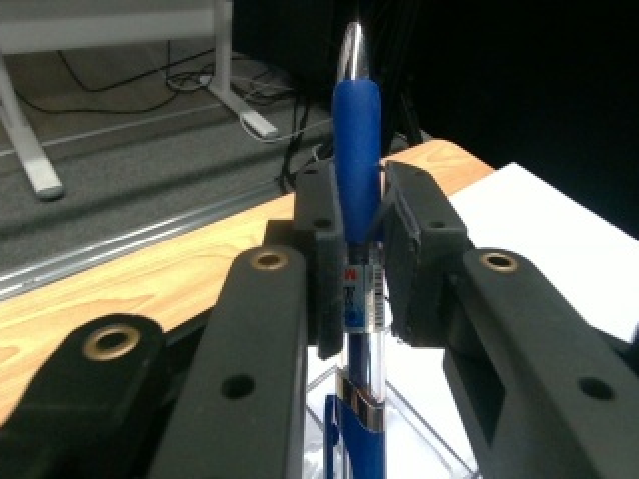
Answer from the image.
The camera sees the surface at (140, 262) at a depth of 13.3 in.
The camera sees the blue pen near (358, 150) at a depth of 3.8 in.
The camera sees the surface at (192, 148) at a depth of 60.3 in.
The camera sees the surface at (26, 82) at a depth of 64.4 in.
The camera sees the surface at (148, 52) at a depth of 79.4 in.
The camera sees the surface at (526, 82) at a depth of 42.1 in.
